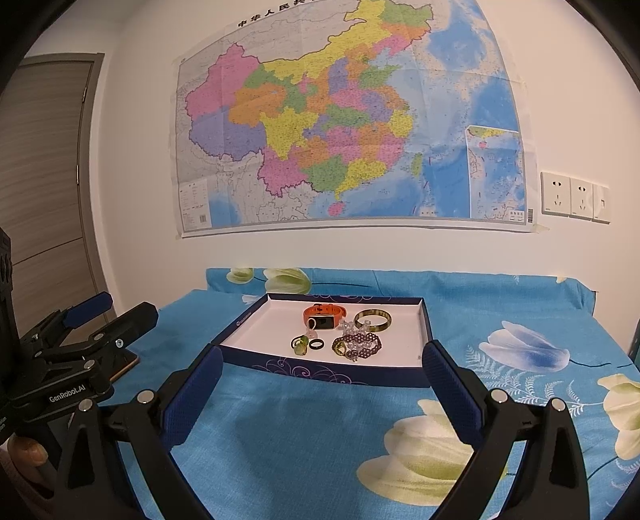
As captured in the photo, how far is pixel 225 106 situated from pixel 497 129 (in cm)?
64.6

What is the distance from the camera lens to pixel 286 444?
0.18 m

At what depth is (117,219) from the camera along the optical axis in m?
0.85

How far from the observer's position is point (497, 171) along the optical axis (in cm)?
37.3

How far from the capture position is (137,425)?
44 mm

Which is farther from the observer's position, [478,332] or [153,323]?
[478,332]

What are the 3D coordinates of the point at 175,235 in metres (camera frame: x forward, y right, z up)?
(0.707, -0.472, 0.088)

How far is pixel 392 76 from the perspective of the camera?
38.7 cm

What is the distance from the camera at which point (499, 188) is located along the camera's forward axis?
0.38 meters

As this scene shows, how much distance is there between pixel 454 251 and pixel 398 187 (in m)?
0.17

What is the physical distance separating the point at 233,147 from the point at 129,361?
1.743 ft

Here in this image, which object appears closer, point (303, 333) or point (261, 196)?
point (303, 333)

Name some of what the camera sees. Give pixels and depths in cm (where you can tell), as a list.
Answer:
- dark bead bracelet [357, 343]
- orange wristband [323, 315]: 38.4 cm
- small black ring [316, 343]
- green-brown bangle [372, 320]
- shallow dark blue box [319, 370]: 26.7 cm
- door [42, 168]

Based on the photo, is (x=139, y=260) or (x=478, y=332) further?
(x=139, y=260)

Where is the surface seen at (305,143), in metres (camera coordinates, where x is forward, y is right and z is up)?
(0.490, -0.031, 0.253)

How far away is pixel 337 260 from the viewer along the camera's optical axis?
0.54 metres

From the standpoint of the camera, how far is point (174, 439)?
0.05 metres

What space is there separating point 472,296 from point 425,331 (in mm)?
182
